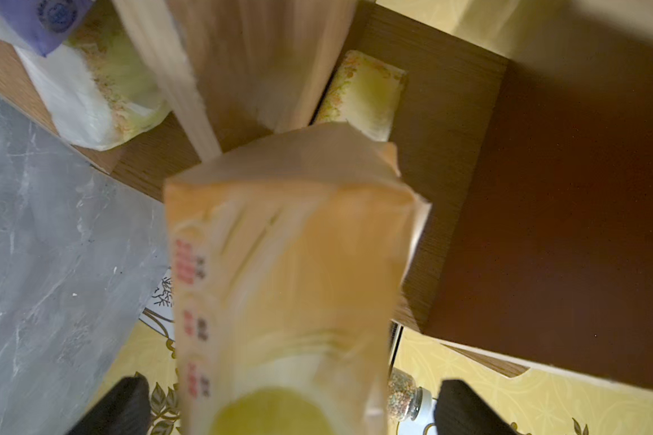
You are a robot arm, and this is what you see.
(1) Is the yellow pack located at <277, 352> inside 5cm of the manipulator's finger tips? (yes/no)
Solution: yes
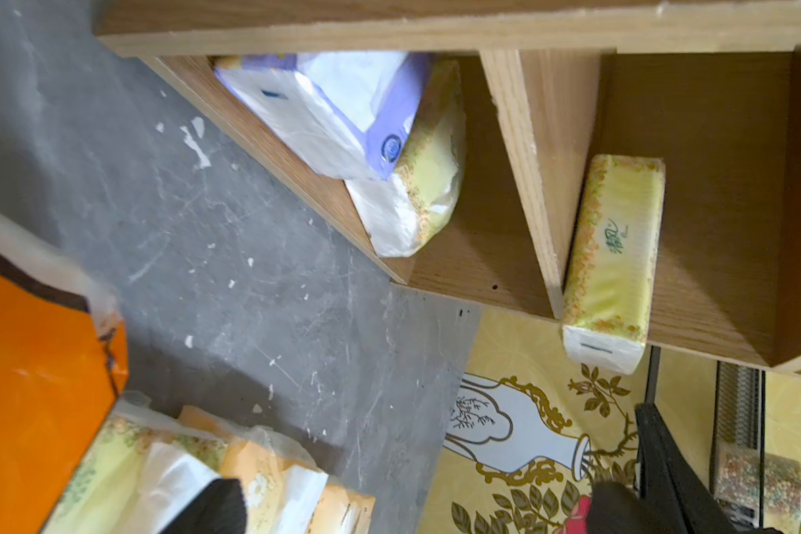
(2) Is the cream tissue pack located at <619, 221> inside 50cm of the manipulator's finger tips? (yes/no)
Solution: yes
